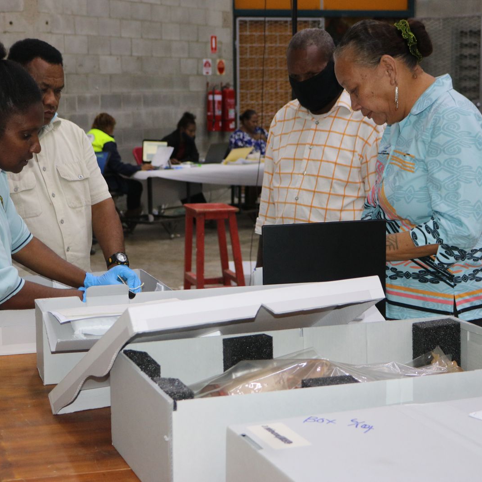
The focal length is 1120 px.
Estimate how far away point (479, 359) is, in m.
2.658
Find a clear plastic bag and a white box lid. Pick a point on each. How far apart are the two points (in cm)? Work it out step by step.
Clear plastic bag: at (313, 368), depth ≈ 251.2 cm
White box lid: at (222, 319), depth ≈ 236.6 cm
Difference across the image ≈ 24.2 cm
Depth difference = 251.2 - 236.6 = 14.6 cm
Distance = √(difference across the image² + depth difference²) = √(24.2² + 14.6²) = 28.3 cm
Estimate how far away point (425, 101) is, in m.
3.275
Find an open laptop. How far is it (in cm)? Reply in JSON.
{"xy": [323, 251], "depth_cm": 322.9}
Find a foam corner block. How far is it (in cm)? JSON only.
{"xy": [328, 381], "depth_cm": 228.7}
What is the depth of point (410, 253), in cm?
326.0
